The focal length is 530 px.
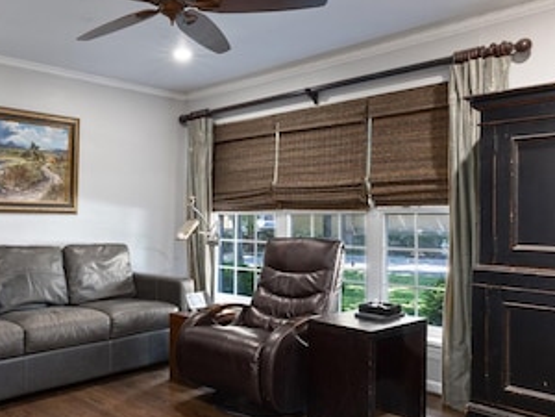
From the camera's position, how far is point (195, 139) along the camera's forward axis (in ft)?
17.3

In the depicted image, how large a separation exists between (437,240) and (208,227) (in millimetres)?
2177

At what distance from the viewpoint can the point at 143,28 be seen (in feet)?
11.6

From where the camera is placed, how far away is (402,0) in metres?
3.29

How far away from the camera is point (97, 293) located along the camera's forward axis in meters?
4.20

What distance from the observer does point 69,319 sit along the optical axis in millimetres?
3503

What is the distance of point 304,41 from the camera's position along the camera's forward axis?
12.9 feet

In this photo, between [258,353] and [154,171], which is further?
[154,171]

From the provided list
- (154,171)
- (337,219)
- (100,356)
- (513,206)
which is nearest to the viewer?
(513,206)

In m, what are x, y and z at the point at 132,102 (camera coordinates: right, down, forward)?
(-1.45, -1.03, 5.08)

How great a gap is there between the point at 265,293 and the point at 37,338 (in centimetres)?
160

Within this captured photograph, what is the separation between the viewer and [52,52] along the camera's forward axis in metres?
4.02

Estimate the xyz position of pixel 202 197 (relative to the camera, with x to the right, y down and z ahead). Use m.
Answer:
(-0.76, -0.10, 5.12)

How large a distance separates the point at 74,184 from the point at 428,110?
2968 millimetres

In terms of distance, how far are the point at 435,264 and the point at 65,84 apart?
3401mm

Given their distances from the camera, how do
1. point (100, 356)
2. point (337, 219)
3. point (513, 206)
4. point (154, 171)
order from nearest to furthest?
point (513, 206) → point (100, 356) → point (337, 219) → point (154, 171)

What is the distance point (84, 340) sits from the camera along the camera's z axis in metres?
3.53

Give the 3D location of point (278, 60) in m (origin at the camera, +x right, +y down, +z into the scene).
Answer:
(-0.02, -1.20, 4.40)

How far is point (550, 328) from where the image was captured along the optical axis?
8.94ft

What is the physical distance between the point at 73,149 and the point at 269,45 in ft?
6.40

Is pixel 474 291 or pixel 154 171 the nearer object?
pixel 474 291

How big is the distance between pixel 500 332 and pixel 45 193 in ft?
11.7

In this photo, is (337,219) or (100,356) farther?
(337,219)
